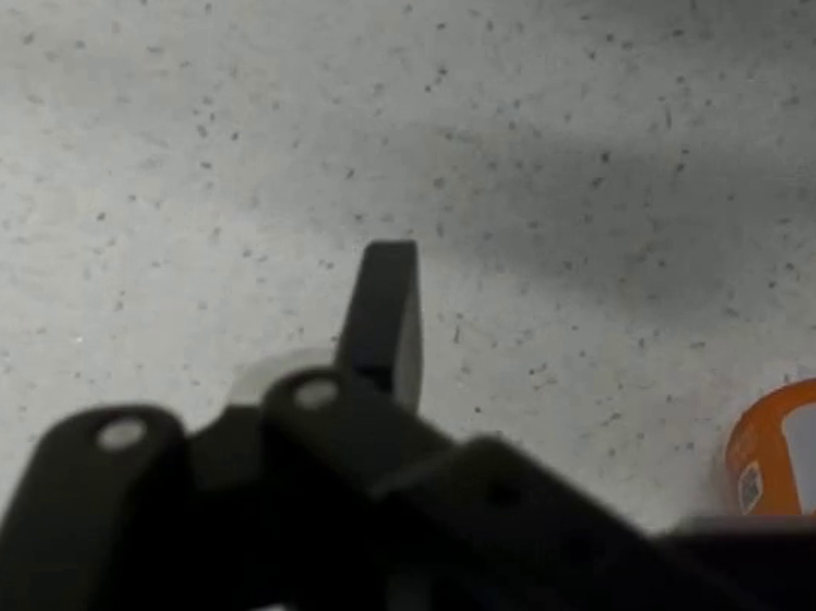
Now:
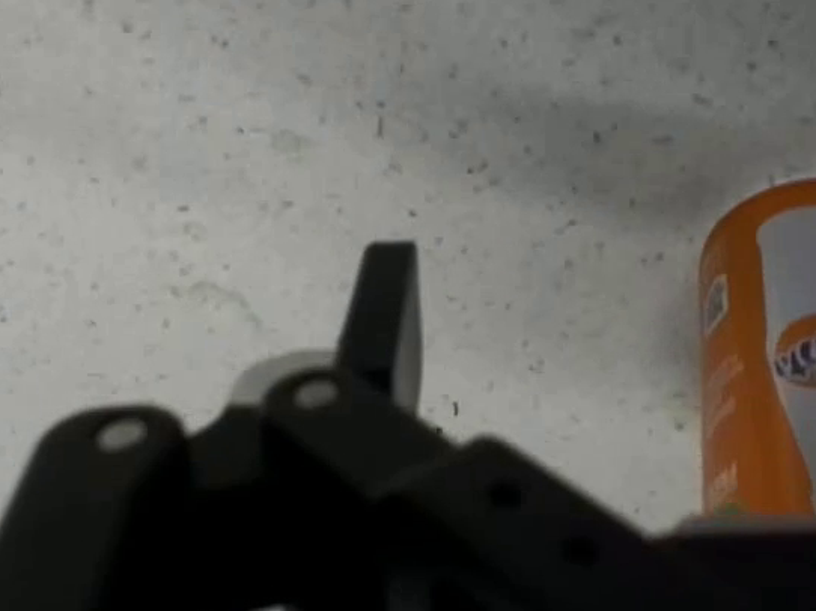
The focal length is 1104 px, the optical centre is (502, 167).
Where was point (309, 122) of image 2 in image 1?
hidden
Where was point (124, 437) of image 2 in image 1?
on the gripper
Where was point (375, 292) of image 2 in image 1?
on the gripper
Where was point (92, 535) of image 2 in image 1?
on the gripper
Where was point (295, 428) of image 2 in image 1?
on the gripper
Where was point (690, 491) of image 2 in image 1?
out of view
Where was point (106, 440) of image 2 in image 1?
on the gripper
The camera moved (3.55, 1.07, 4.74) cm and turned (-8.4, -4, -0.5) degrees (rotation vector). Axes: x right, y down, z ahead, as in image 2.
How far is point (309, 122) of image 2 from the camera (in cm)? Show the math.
Match in image 1: hidden, so can't triangulate
Estimated depth: about 24.8 cm
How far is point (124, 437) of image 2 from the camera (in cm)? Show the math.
Match in image 1: it moves with the camera, so can't triangulate
Estimated depth: about 10.7 cm
